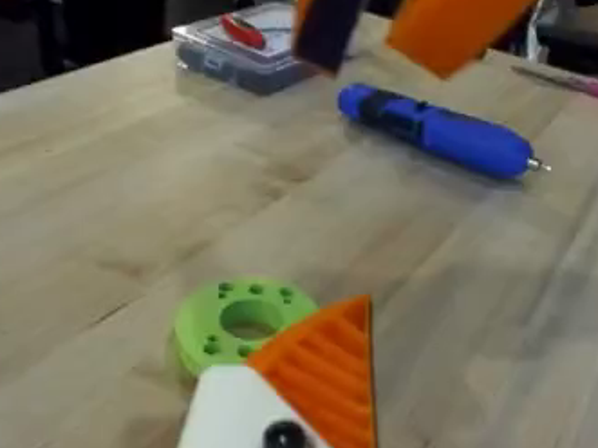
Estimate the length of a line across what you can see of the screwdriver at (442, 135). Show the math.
Real size ≈ 4.3 cm
Edge pixels: (437, 154), (451, 111)
Size in pixels = √((451 − 437)² + (154 − 111)²) = 45 px
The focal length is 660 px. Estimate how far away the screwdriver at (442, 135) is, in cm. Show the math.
Depth = focal length × real size ÷ size in pixels = 660 × 4.3 ÷ 45 = 63.1 cm
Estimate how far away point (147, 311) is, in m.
0.420
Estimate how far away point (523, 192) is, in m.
0.619
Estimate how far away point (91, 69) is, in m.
0.707
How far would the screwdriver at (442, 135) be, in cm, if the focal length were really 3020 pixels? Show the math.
Depth = focal length × real size ÷ size in pixels = 3020 × 4.3 ÷ 45 = 288.6 cm
